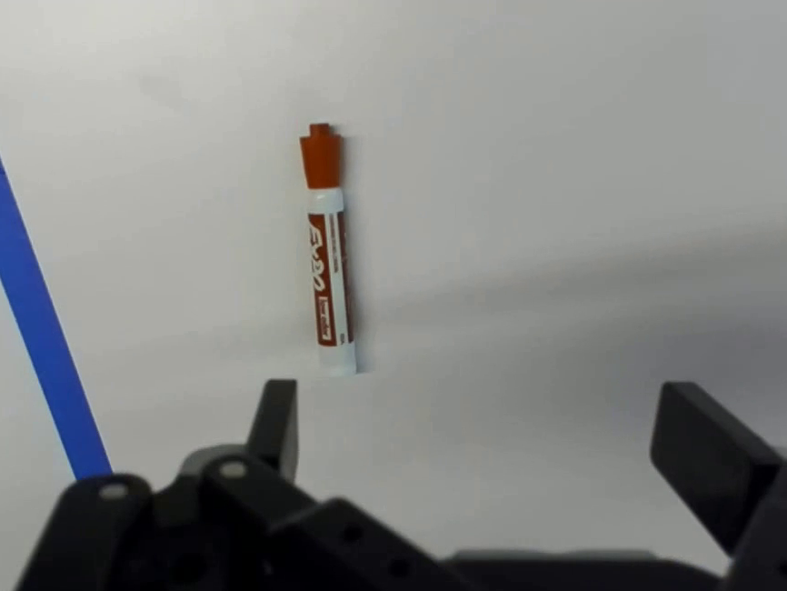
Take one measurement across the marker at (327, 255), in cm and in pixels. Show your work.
Real size ~ 12.2 cm
Opposite edges: (319, 123), (336, 375)
Size in pixels = sqrt((336 - 319)**2 + (375 - 123)**2) = 253 px
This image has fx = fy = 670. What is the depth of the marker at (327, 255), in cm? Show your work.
Depth = focal length * real size / size in pixels = 670 * 12.2 / 253 = 32.3 cm
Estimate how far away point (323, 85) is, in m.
0.296
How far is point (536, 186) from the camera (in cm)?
30.2
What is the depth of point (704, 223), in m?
0.299
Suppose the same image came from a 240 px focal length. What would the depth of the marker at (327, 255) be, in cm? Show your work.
Depth = focal length * real size / size in pixels = 240 * 12.2 / 253 = 11.6 cm
